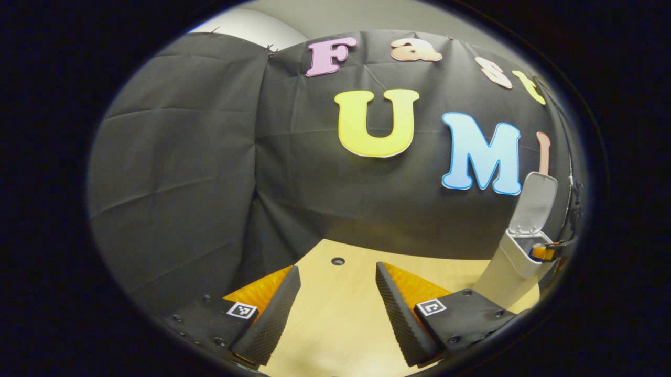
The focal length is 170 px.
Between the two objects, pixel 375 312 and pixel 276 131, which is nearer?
pixel 375 312

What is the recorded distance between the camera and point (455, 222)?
554 millimetres

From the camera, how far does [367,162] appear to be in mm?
666

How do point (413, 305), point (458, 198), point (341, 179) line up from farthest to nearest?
point (341, 179), point (458, 198), point (413, 305)

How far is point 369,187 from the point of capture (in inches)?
26.86

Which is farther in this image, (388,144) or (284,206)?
(284,206)

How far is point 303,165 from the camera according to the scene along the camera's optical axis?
0.799 metres

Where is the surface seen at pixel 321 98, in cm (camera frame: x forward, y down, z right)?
(69.3, -51.5, -7.5)

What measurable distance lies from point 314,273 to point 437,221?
21.87 inches

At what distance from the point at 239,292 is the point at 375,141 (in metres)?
0.661

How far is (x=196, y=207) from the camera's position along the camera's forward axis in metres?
0.552

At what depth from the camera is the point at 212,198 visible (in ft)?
2.073

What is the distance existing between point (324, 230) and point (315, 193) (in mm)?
217

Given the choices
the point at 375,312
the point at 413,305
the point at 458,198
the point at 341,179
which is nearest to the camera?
the point at 413,305

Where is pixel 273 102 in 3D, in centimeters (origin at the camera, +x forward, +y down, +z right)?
(81.1, -60.1, -37.4)

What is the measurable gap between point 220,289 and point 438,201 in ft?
3.900

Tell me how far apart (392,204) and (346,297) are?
442 millimetres

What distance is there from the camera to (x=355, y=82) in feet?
1.994

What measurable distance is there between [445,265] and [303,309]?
2.084ft

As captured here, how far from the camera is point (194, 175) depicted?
53.1 cm

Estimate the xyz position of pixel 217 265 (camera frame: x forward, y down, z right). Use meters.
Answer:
(0.626, 0.432, -0.617)

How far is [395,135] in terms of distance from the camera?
1.919 feet

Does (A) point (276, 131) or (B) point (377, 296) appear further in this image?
(A) point (276, 131)
